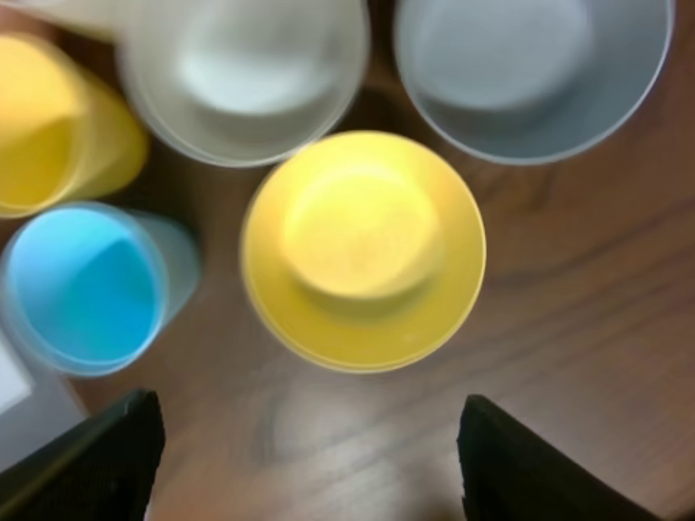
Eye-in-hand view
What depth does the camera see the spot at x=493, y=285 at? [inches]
11.1 inches
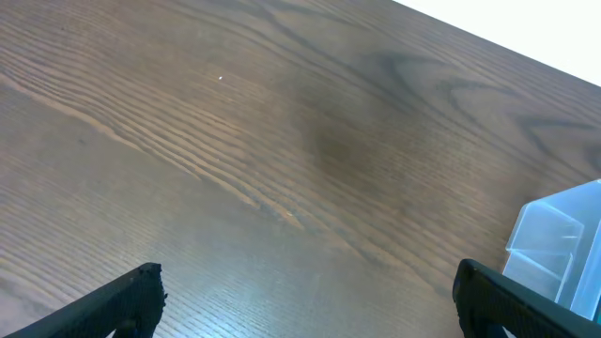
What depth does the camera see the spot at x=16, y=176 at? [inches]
13.8 inches
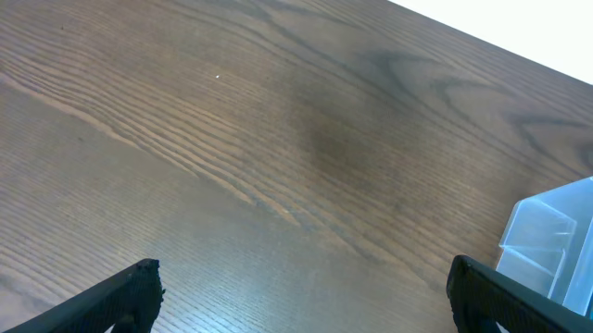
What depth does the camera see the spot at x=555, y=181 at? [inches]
15.2 inches
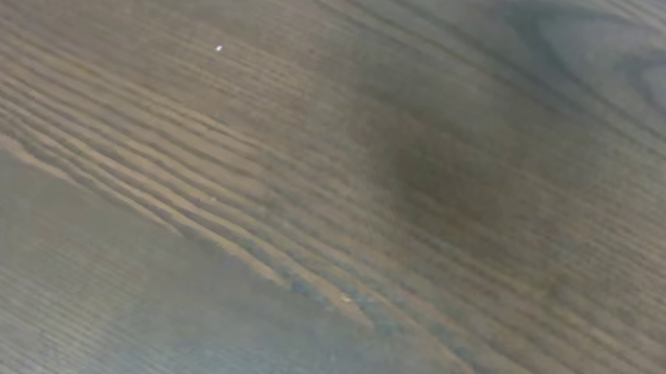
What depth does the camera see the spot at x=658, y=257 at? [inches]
14.2 inches
